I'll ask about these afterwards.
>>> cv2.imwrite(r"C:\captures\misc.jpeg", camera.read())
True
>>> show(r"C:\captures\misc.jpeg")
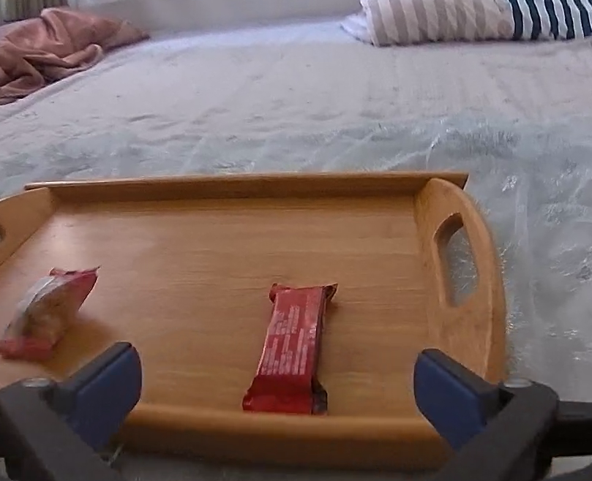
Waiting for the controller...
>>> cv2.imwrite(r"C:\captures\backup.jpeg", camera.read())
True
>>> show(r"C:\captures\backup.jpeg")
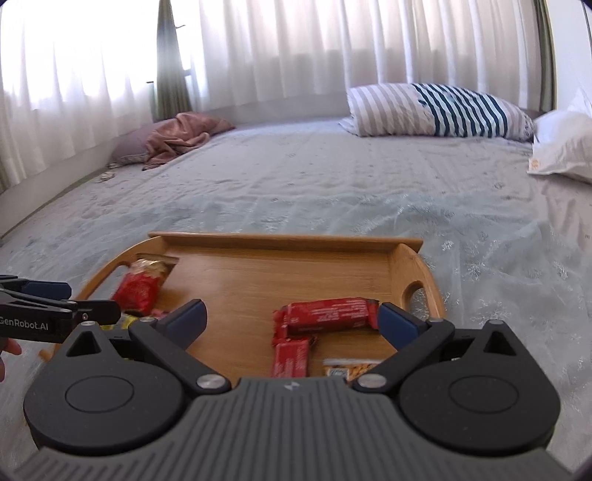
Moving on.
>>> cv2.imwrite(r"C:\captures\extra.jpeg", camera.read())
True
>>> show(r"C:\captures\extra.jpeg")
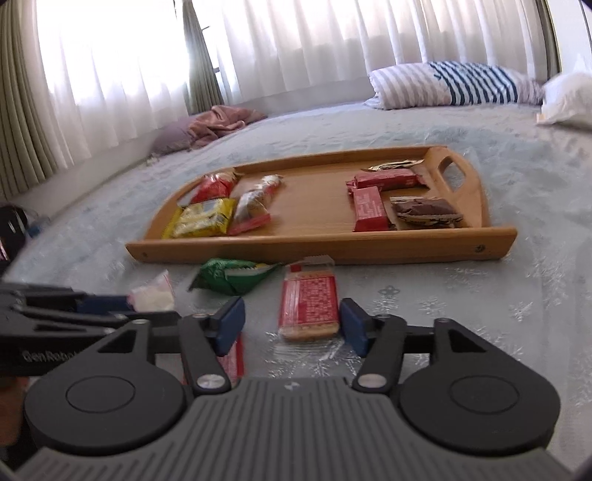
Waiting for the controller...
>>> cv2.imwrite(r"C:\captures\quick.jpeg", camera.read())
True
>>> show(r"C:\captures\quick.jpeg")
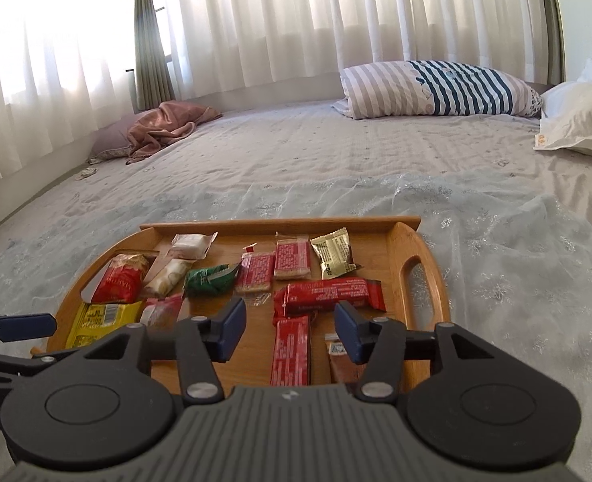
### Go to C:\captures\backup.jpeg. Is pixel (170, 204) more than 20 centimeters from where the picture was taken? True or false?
True.

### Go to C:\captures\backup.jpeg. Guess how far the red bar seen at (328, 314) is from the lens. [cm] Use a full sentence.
From where the picture was taken, the red bar seen at (328, 314) is about 21.9 centimeters away.

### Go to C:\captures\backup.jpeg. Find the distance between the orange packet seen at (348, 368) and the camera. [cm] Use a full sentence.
The depth at the orange packet seen at (348, 368) is 18.4 centimeters.

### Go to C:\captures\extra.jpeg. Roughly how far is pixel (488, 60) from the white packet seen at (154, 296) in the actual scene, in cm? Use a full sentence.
Pixel (488, 60) and the white packet seen at (154, 296) sit about 185.3 centimeters from each other.

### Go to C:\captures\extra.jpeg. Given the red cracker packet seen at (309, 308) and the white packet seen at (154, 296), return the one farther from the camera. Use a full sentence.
As for the red cracker packet seen at (309, 308) and the white packet seen at (154, 296), the farther away is the white packet.

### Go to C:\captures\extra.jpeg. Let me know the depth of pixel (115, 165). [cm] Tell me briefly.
Along the camera's viewing axis, pixel (115, 165) is 110.3 centimeters out.

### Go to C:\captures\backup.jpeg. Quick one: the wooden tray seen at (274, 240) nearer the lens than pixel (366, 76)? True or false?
True.

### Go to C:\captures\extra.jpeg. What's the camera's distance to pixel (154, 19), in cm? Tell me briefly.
Pixel (154, 19) appears at a camera distance of 111.6 centimeters.

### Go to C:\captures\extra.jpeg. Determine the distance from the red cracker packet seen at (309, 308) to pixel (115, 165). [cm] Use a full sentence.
The real-world distance between the red cracker packet seen at (309, 308) and pixel (115, 165) is approximately 134.9 centimeters.

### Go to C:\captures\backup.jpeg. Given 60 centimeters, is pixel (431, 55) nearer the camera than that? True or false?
False.

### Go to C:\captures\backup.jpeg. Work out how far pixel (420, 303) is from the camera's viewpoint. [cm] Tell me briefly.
The z-distance from the camera to pixel (420, 303) is 22.6 centimeters.

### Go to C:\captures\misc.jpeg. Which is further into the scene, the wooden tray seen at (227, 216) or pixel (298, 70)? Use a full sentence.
For the wooden tray seen at (227, 216) versus pixel (298, 70), the deeper object is pixel (298, 70).

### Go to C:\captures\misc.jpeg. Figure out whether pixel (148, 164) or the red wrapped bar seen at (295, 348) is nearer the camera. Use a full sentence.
The red wrapped bar seen at (295, 348) and pixel (148, 164) differ in depth, and the closer of them is the red wrapped bar seen at (295, 348).

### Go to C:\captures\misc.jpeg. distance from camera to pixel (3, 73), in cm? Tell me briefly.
Looking through the camera, pixel (3, 73) is about 105.6 centimeters away.

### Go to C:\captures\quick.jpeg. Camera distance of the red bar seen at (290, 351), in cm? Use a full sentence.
Along the camera's viewing axis, the red bar seen at (290, 351) is 19.9 centimeters out.

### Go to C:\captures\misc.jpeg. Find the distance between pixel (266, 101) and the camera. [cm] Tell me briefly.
Along the camera's viewing axis, pixel (266, 101) is 72.0 centimeters out.

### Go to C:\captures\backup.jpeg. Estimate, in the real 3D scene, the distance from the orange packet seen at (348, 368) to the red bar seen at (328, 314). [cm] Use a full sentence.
Going straight from the orange packet seen at (348, 368) to the red bar seen at (328, 314) covers 4.9 centimeters.

